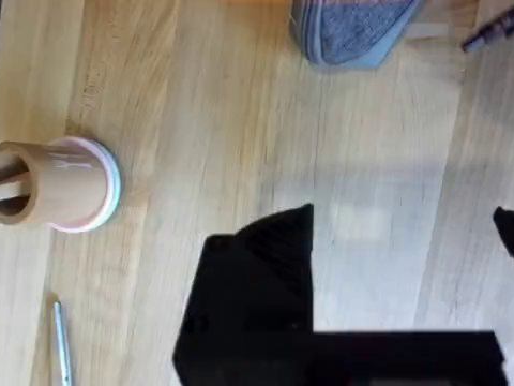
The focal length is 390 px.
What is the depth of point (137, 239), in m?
0.332
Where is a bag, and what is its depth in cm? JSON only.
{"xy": [349, 31], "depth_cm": 24.6}
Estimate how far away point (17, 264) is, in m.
0.361
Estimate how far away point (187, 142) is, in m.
0.320
